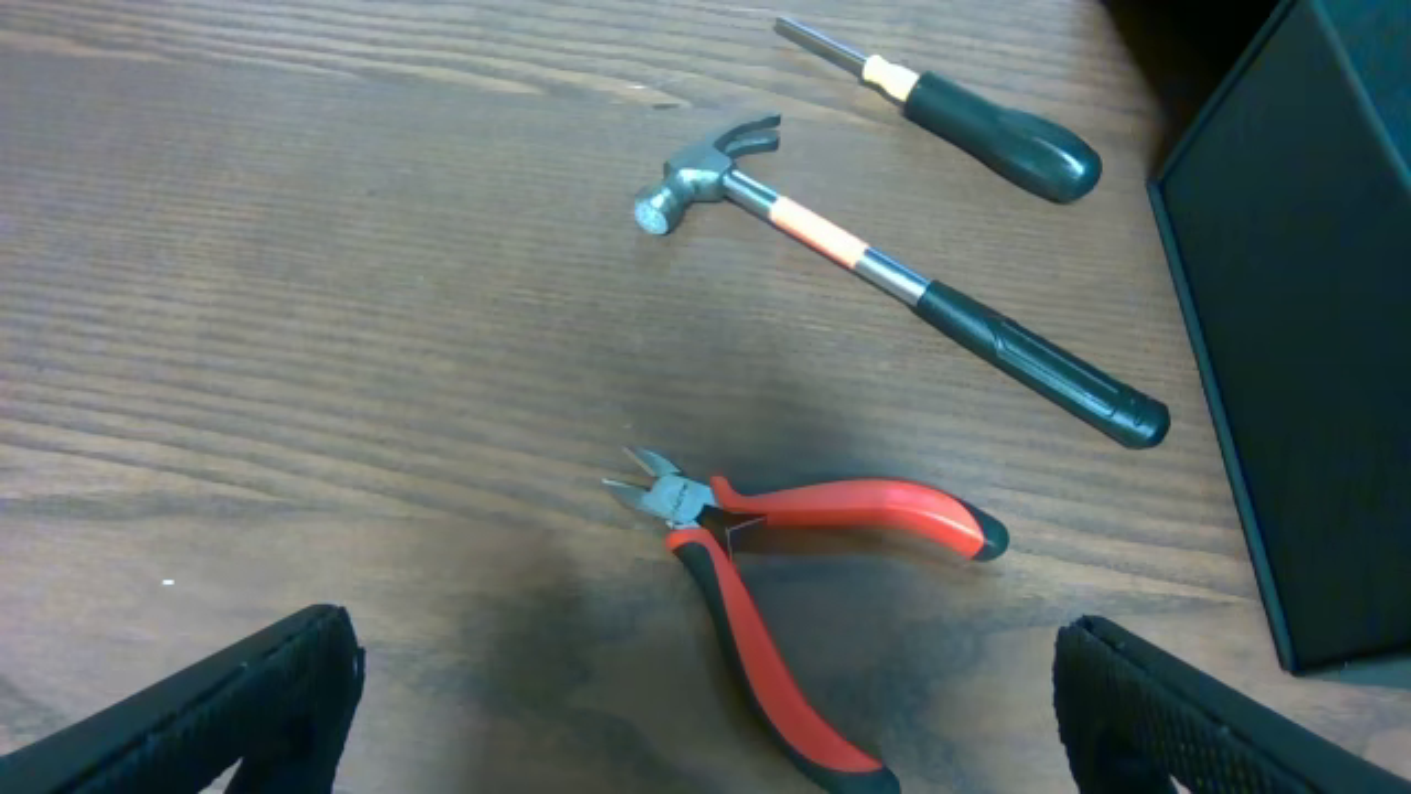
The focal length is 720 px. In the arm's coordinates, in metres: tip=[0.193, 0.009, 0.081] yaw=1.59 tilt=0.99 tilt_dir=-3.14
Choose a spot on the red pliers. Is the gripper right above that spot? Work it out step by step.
Red pliers: pixel (816, 519)
Where the gripper would land: (697, 729)
Error right in the picture ≈ 0.031 m
Error up in the picture ≈ 0.051 m
Picture right, in the arm's axes = (cos(yaw), sin(yaw)) = (cos(1.59), sin(1.59)) = (-0.019, 1.000)
Picture up, in the arm's axes = (-sin(yaw), cos(yaw)) = (-1.000, -0.019)
Move = error right × picture right + error up × picture up = 0.031 × (-0.019, 1.000) + 0.051 × (-1.000, -0.019) = (-0.052, 0.030) m
Goal = tip + move = (0.193, 0.009) + (-0.052, 0.030) = (0.141, 0.039) m
Distance to move = √((-0.052)² + 0.030²) = 0.060 m
Lined up (within 0.02 m)? 0.060 ≥ 0.02, so no
